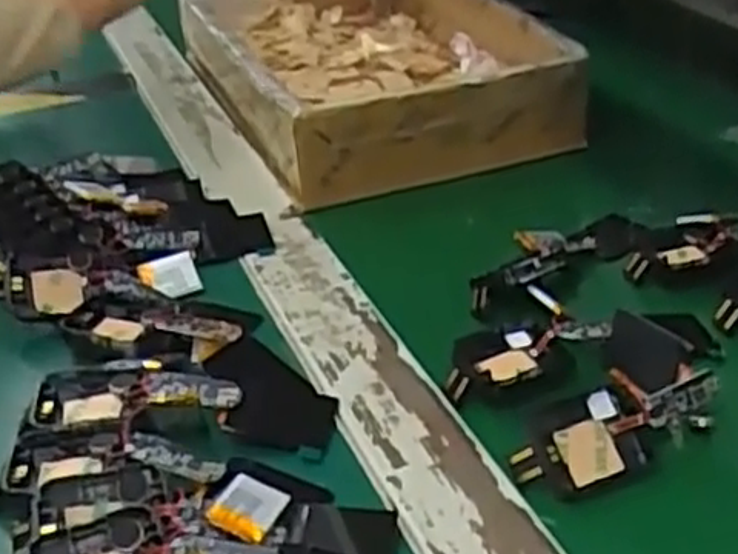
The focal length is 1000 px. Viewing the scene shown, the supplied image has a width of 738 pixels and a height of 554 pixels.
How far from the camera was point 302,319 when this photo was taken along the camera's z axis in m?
0.43

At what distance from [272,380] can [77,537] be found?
10.0cm

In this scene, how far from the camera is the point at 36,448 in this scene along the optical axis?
35.2cm

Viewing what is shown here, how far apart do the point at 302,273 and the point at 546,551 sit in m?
0.19

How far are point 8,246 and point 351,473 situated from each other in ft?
0.68

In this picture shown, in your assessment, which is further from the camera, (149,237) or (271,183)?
(271,183)

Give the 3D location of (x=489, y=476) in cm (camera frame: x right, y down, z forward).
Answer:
(4.1, 6.7, 34.1)

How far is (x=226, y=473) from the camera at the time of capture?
0.33 metres

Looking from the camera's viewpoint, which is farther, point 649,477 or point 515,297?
point 515,297

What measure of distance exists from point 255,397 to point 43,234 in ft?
0.54

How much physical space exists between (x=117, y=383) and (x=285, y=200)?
171mm

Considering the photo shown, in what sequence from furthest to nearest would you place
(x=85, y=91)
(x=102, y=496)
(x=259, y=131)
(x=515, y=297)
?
(x=85, y=91) > (x=259, y=131) > (x=515, y=297) > (x=102, y=496)

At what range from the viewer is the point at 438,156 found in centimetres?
53.7

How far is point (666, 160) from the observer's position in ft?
1.92

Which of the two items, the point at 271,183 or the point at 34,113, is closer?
the point at 271,183

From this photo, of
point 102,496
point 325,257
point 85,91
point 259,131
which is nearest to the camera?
point 102,496

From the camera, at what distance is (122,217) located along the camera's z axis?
1.551ft

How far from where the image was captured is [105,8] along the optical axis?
0.72 metres

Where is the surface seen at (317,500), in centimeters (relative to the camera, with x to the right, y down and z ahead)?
(-1.7, 7.3, 33.3)

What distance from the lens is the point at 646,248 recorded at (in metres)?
0.46

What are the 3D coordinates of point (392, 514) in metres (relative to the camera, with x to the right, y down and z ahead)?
(0.008, 0.076, 0.326)

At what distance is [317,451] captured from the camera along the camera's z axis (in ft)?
1.16

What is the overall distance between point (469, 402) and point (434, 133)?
0.19m
